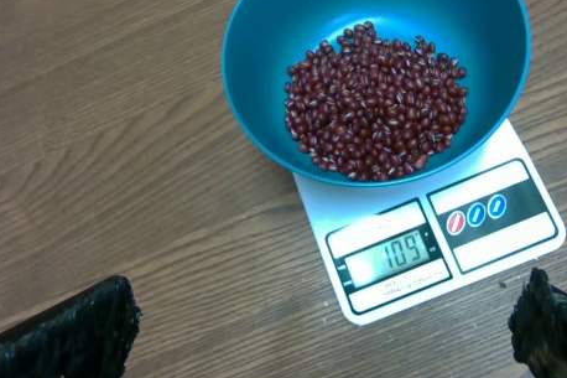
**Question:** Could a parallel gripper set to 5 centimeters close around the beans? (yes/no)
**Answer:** No.

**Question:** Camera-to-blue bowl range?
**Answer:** 25.9 centimeters.

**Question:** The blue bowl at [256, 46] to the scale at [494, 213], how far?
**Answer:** 18.9 centimeters.

